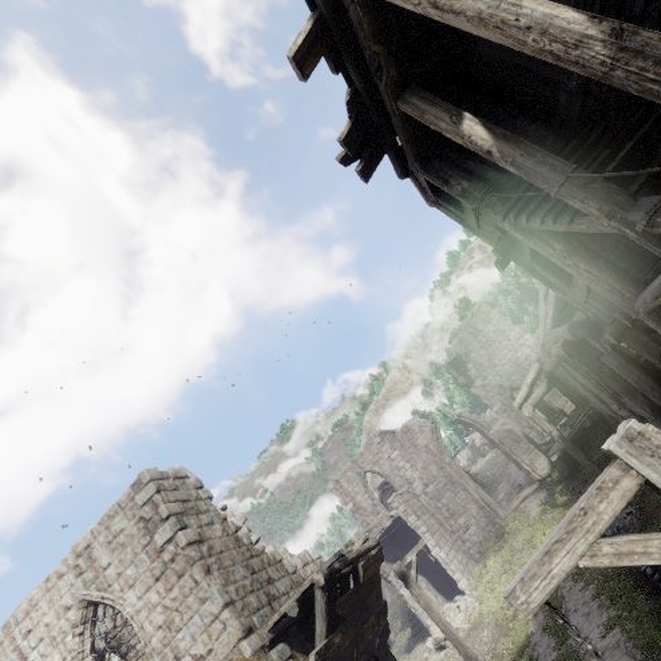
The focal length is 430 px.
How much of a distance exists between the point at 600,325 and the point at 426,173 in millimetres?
4960

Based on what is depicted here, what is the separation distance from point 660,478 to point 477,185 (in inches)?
259

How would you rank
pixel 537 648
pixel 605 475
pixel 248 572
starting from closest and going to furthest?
1. pixel 605 475
2. pixel 248 572
3. pixel 537 648

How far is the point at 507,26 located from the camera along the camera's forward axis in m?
3.73

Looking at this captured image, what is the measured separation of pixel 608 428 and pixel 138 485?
21.8m

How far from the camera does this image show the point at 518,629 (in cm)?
1651

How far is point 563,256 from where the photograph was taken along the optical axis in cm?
729

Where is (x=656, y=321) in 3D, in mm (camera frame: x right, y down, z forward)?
(5166, -156, 6614)

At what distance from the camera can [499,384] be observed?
3179cm

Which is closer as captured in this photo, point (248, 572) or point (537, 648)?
point (248, 572)

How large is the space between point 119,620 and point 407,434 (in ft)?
74.4

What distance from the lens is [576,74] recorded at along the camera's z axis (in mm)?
6531

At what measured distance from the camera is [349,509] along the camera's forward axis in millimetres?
33900

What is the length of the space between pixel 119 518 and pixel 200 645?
12.4 feet

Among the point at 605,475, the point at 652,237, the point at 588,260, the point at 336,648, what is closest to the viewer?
the point at 605,475

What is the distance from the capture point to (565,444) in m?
19.3

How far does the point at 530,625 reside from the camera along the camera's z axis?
1583cm

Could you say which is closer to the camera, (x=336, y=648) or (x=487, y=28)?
(x=487, y=28)

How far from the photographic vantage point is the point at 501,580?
21795 millimetres

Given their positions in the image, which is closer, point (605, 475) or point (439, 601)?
point (605, 475)

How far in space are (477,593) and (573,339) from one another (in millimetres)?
19888

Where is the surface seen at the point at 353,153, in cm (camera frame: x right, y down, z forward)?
(45, -336, 780)

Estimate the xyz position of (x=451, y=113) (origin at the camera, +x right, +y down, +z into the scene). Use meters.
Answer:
(1.86, -3.34, 6.25)
